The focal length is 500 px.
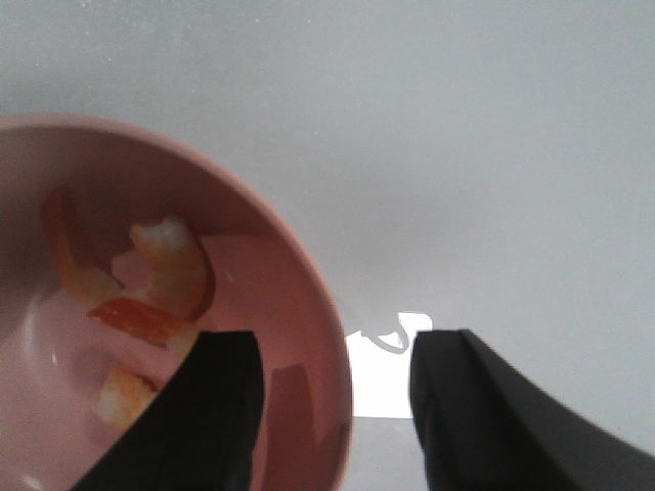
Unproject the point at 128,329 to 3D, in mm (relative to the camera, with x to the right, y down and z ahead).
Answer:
(-63, 31, 164)

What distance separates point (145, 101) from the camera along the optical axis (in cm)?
16.9

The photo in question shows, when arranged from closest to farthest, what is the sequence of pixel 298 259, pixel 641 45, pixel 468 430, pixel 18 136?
1. pixel 468 430
2. pixel 18 136
3. pixel 298 259
4. pixel 641 45

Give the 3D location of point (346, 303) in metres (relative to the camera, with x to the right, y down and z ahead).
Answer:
(0.008, 0.025, 0.183)

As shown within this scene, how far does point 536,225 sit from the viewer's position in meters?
0.19

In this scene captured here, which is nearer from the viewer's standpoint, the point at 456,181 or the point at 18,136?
the point at 18,136

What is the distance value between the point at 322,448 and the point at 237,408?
5.9 cm

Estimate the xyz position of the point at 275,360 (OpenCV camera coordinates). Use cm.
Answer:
(-1.5, 4.0, 16.0)

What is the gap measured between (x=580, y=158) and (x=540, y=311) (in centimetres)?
5.9

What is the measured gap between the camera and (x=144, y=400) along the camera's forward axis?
0.17 metres

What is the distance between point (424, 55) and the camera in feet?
0.59

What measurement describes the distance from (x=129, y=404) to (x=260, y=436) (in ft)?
0.15

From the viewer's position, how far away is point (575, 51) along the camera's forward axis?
7.24 inches

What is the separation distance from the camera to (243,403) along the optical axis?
0.09m

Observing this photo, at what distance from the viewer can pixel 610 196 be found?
0.19 metres

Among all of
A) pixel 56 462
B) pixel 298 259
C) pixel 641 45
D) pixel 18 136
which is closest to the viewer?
pixel 18 136

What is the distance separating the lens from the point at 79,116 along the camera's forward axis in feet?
0.56

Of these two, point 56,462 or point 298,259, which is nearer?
point 298,259

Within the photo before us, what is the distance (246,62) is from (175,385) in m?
0.12

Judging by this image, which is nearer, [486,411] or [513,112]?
[486,411]

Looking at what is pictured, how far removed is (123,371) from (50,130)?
0.09 meters

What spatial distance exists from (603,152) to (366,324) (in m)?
0.11

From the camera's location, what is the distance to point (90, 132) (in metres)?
0.12
